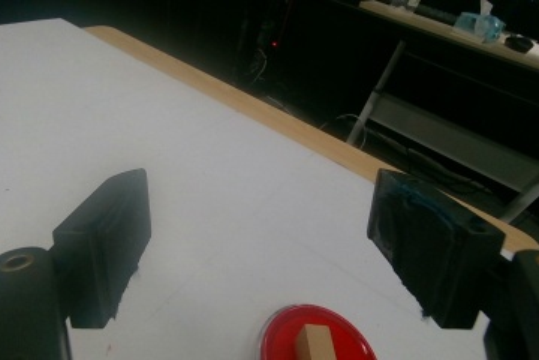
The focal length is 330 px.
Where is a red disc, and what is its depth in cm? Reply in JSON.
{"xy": [285, 338], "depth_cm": 20.3}
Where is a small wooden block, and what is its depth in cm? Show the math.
Location: (315, 342)
Edge pixels: (297, 342), (331, 342)
Size in pixels = 331 - 297 = 34 px
Actual size ≈ 2.0 cm
Distance = focal length × actual size / size in pixels = 330 × 2.0 / 34 = 19.4 cm
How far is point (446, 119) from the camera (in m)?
1.395
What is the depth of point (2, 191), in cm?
26.3
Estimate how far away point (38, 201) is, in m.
0.263
